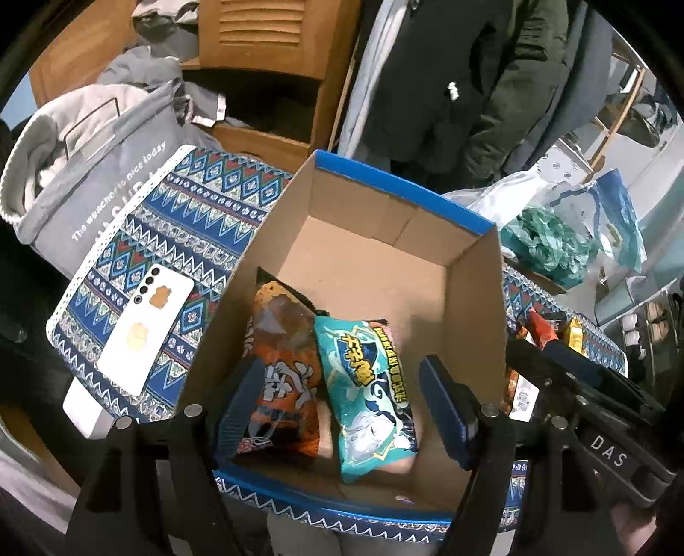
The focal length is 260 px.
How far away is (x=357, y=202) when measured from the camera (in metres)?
0.306

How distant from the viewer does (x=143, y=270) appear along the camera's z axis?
0.276 metres

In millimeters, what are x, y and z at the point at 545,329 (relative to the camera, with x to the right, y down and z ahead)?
(273, 54, 267)

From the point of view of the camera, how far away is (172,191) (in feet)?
1.074

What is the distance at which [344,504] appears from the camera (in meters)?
0.128

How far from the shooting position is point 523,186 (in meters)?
0.431

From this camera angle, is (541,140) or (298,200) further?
(541,140)

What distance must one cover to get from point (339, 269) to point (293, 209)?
9.5 cm

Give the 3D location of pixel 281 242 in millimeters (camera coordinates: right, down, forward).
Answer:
(-64, -50, 278)

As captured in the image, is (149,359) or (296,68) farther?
(296,68)

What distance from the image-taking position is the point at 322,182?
297 mm

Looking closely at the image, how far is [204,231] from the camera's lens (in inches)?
12.52

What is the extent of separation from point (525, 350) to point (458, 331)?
15.8 centimetres

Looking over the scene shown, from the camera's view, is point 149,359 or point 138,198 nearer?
point 149,359

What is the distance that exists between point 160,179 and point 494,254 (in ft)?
1.601

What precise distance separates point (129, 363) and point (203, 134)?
2.403ft

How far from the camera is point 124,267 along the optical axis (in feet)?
0.876
